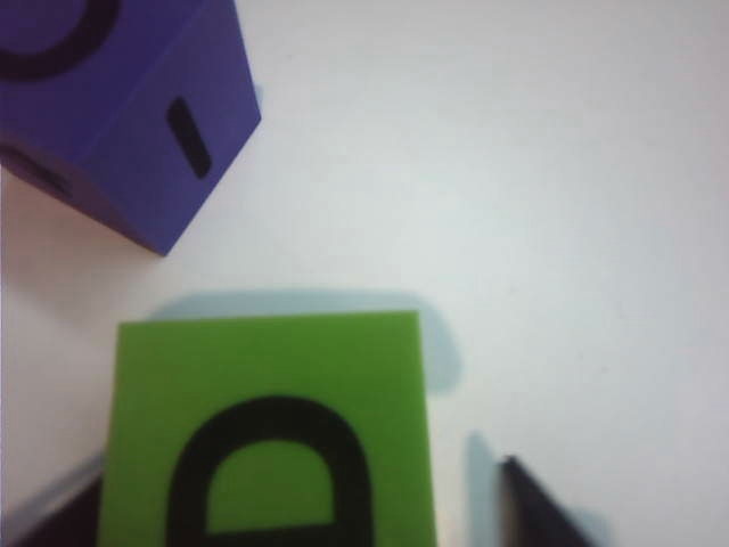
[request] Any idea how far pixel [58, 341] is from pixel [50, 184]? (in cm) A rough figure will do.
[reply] 4
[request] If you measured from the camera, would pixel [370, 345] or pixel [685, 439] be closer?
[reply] pixel [370, 345]
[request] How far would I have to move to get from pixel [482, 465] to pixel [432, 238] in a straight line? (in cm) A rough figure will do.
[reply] 6
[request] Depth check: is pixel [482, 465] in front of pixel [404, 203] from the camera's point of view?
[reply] Yes
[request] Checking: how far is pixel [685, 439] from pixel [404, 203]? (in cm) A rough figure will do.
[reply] 10
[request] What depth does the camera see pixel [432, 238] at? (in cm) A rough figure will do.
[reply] 15
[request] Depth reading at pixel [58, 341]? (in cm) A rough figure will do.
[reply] 13
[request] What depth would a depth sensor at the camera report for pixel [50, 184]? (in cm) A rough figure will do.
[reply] 12
